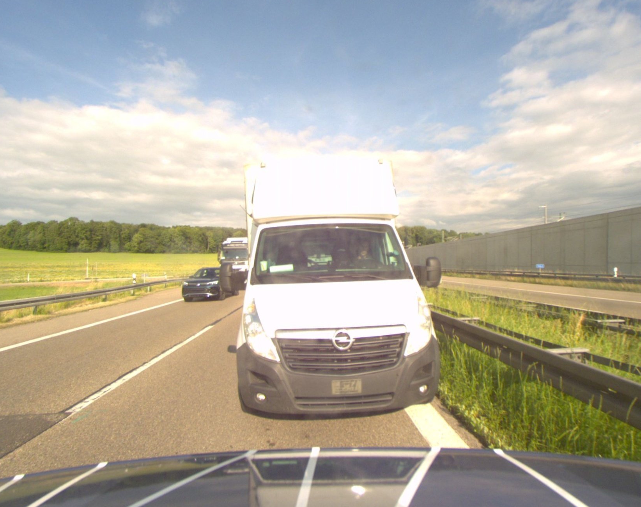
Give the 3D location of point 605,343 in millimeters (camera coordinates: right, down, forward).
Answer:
(4065, 1289, 5072)

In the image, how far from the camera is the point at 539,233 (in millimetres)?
38536

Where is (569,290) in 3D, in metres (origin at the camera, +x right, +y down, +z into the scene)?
(15.02, 2.29, 21.59)

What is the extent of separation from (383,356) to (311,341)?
0.62 m

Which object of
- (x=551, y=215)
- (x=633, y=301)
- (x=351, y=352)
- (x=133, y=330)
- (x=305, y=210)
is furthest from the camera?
(x=551, y=215)

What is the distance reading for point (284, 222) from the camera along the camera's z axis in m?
4.26

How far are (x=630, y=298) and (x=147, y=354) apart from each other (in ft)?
67.9

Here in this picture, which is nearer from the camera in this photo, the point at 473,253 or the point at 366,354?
the point at 366,354

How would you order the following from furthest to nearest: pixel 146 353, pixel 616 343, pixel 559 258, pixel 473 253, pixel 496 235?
pixel 473 253 → pixel 496 235 → pixel 559 258 → pixel 146 353 → pixel 616 343

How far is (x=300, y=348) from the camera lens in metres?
3.00

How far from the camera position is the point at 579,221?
108 ft

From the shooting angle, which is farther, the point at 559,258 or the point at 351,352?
the point at 559,258

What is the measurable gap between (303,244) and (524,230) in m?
43.9

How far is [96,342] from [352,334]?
316 inches

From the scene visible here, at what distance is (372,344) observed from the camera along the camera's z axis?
3.05 m

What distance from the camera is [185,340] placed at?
823 cm

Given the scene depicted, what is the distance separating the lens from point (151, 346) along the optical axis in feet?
25.3

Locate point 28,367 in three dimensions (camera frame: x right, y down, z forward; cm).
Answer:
(-532, 207, 630)

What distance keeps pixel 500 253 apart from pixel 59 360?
48.6 m

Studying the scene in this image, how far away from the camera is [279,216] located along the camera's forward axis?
4.28 metres

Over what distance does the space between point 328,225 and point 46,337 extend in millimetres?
9394

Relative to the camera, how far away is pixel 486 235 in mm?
50033

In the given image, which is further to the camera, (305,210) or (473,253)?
(473,253)
